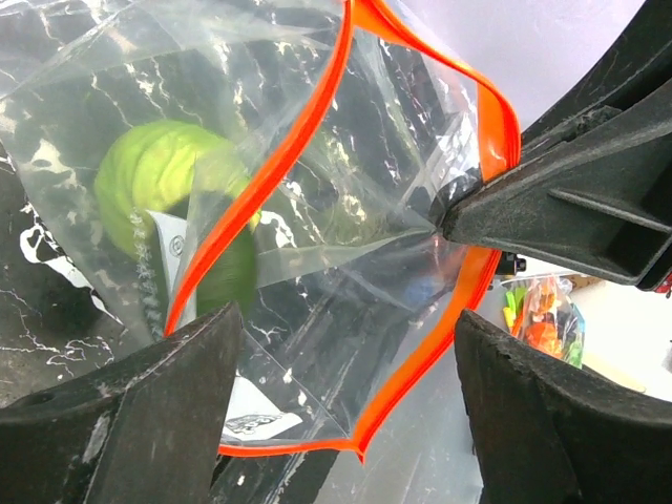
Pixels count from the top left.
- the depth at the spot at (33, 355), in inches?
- Estimated at 10.6 inches.
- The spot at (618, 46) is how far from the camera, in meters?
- I'd say 0.154 meters.
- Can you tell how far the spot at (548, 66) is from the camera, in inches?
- About 23.6 inches.
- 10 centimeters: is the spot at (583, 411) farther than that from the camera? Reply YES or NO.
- NO
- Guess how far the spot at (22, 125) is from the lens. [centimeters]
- I'd estimate 26.9 centimeters.
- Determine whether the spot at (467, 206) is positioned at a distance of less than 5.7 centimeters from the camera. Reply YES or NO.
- NO
